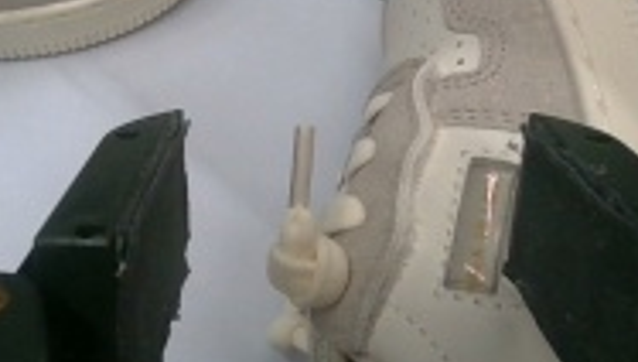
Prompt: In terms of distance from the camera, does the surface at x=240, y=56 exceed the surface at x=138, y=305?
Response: Yes

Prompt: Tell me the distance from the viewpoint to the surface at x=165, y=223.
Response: About 0.090 meters

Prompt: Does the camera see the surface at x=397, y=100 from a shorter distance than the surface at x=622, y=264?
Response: No

